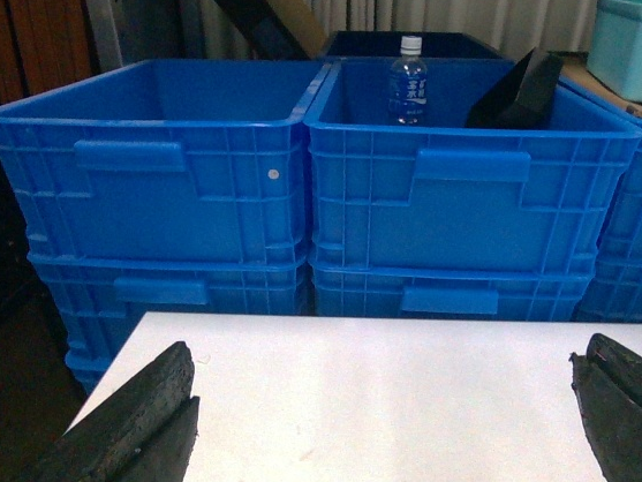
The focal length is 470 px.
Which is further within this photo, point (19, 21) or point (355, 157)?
point (19, 21)

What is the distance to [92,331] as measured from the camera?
0.578 m

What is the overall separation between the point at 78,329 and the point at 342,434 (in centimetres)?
37.2

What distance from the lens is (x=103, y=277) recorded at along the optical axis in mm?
533

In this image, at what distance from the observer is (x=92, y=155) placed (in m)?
0.451

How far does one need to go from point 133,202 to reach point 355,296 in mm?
254

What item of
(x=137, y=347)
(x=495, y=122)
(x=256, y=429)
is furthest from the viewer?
(x=495, y=122)

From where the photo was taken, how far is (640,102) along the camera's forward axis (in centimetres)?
52.5

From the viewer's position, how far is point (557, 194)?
440 millimetres

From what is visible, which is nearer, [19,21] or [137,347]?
[137,347]

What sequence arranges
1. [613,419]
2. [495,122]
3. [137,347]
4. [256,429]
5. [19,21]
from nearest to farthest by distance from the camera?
[613,419] < [256,429] < [137,347] < [495,122] < [19,21]

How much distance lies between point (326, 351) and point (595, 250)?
300mm

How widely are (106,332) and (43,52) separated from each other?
0.508 m

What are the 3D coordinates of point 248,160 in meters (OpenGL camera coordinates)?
(-0.069, 0.076, -0.450)

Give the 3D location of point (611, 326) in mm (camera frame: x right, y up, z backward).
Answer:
(319, -95, -490)

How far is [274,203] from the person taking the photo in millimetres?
473

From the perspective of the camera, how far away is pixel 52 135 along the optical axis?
45.7 cm

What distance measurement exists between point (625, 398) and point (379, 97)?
769 mm

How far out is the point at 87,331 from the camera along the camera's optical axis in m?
0.578

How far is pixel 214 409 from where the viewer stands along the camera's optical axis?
0.407 metres

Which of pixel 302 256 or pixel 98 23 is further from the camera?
pixel 98 23

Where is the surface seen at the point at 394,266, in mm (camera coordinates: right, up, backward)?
(80, -28, -502)

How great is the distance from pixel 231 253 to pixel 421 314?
0.223 m
